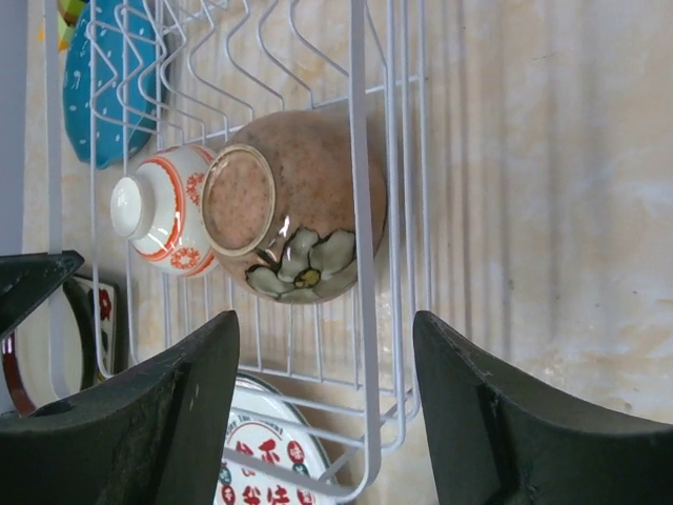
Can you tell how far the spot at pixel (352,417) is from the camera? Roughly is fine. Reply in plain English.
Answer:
The distance from the camera to the spot at pixel (352,417) is 13 in.
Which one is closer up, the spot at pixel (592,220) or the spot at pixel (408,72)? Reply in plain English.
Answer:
From the camera's viewpoint, the closer of the spot at pixel (592,220) and the spot at pixel (408,72) is the spot at pixel (592,220).
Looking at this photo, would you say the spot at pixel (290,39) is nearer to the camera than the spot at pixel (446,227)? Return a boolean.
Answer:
False
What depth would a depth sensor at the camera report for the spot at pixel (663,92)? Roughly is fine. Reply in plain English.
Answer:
The spot at pixel (663,92) lies at roughly 9 in from the camera.
